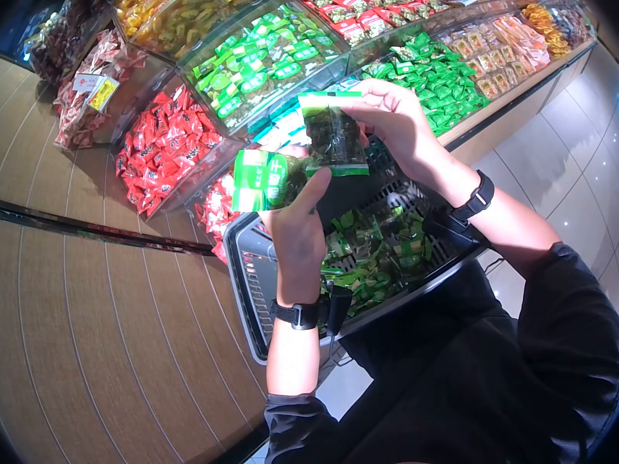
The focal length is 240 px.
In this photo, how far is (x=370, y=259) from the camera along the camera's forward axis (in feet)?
1.897

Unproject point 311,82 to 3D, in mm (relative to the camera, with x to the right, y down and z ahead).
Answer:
(6, -342, 469)

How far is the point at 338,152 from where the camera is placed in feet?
0.784

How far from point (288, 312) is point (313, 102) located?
0.248m

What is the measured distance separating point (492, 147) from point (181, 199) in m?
1.403

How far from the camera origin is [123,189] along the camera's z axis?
46.0 cm

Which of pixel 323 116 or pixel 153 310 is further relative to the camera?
pixel 153 310

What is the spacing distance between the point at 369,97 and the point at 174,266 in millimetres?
536

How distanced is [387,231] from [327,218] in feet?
0.520

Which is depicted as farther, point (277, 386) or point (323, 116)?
point (277, 386)

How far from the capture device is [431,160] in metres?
0.216

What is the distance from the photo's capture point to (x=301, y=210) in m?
0.235

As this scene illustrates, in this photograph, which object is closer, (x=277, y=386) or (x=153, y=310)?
(x=277, y=386)

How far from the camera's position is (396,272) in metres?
0.534

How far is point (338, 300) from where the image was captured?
0.307 meters

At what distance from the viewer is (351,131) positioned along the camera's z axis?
0.784 feet

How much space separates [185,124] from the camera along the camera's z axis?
0.427 m

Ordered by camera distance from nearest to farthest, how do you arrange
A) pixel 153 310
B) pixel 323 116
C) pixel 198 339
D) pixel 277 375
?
1. pixel 323 116
2. pixel 277 375
3. pixel 153 310
4. pixel 198 339

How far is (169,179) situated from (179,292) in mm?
256

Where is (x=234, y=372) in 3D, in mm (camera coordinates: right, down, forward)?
(-173, 327, 463)

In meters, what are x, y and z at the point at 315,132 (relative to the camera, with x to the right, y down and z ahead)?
(0.007, -0.105, 0.237)

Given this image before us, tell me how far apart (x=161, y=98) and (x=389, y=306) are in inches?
23.55

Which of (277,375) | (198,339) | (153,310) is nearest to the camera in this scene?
(277,375)
